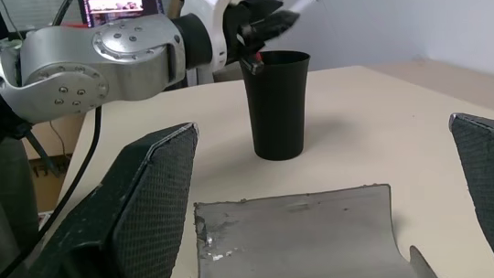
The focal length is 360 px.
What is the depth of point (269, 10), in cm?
34.5
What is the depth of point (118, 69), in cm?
26.9
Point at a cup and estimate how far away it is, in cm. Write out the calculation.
Position in the image: (269, 135)
Endpoints: (248, 103), (303, 107)
Span in the image = sqrt((303 - 248)**2 + (107 - 103)**2) = 55 px
Physical span ~ 6.3 cm
Depth = focal length * physical span / span in the image = 360 * 6.3 / 55 = 41.2 cm
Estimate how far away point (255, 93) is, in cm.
38.7
